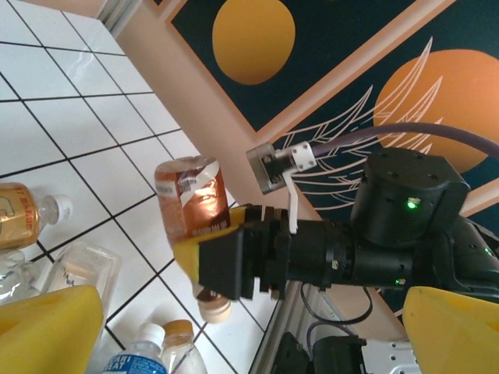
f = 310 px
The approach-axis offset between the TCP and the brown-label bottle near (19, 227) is 0.161 meters.
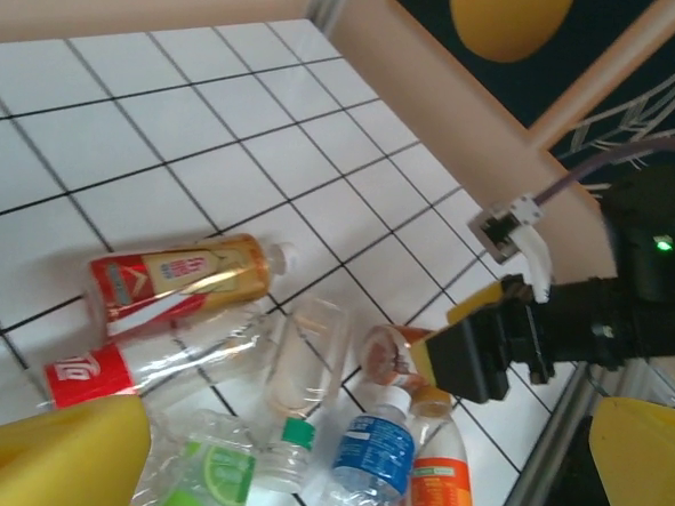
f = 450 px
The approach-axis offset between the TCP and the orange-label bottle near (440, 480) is 0.184 meters.
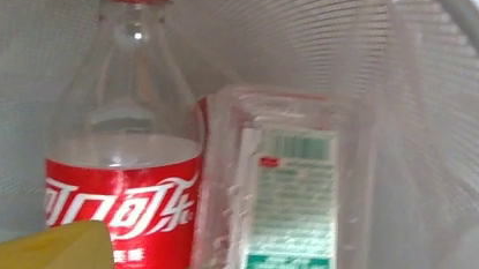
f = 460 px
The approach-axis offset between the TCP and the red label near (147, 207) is 0.058 meters.
